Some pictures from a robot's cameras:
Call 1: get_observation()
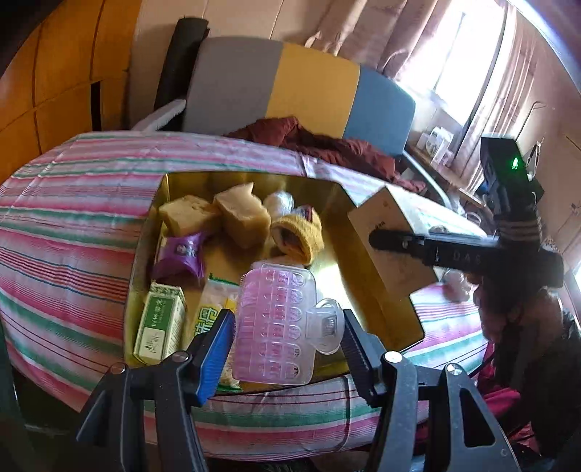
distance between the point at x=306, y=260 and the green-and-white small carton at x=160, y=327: 170 millimetres.
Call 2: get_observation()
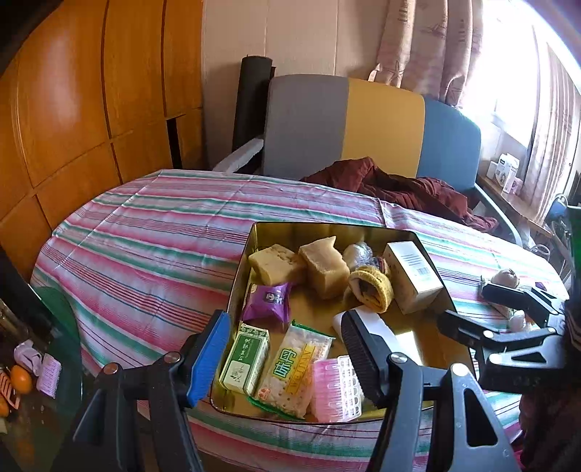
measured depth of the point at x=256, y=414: 187 millimetres.
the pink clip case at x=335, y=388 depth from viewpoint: 168 millimetres.
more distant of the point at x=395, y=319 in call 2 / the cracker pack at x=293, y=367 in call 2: The point at x=395, y=319 in call 2.
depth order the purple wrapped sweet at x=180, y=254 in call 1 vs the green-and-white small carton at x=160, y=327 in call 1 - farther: The purple wrapped sweet.
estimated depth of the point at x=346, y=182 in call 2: 621 millimetres.
